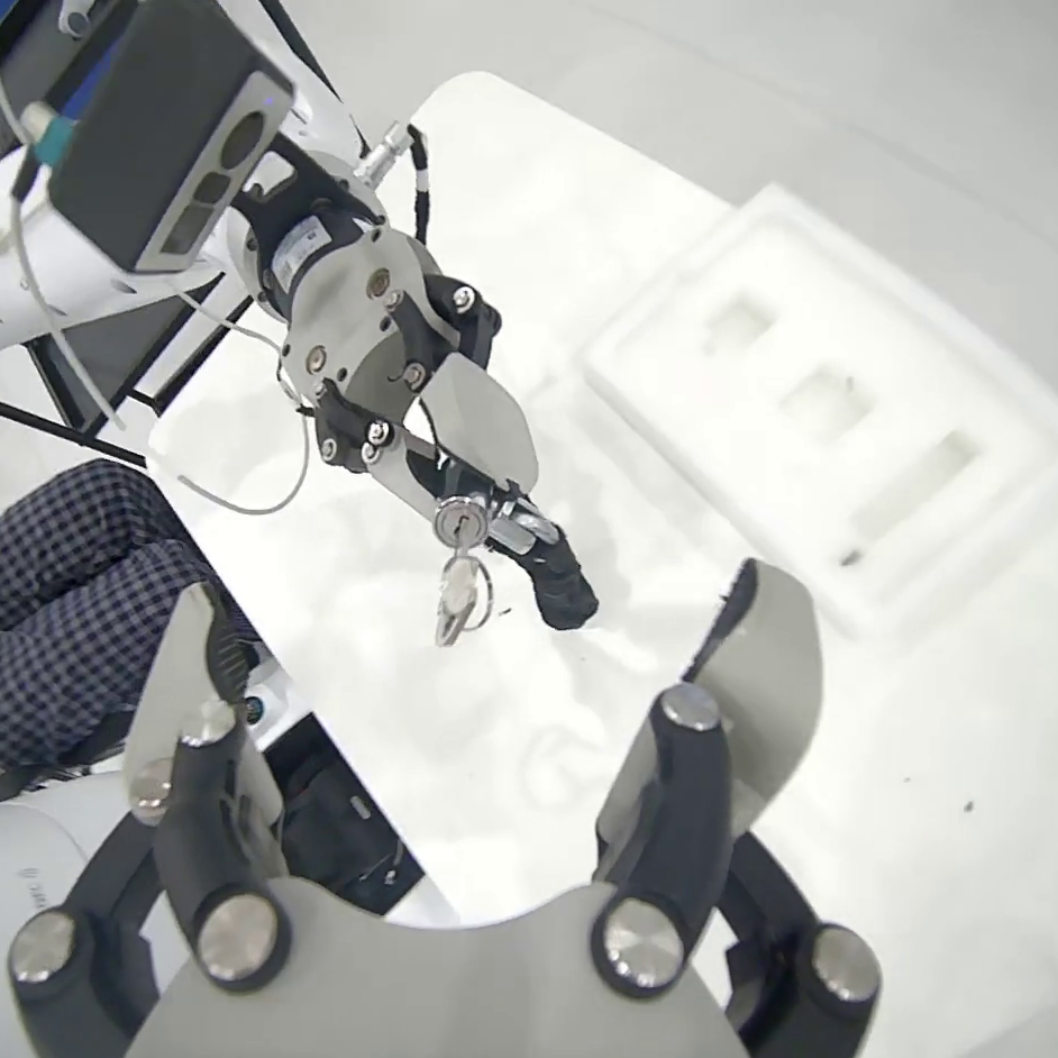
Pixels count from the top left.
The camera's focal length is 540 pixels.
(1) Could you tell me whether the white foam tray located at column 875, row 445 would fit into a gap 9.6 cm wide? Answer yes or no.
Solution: No
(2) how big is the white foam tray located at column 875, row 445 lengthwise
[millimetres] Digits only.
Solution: 331
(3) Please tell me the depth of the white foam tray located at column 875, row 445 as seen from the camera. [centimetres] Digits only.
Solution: 37.3
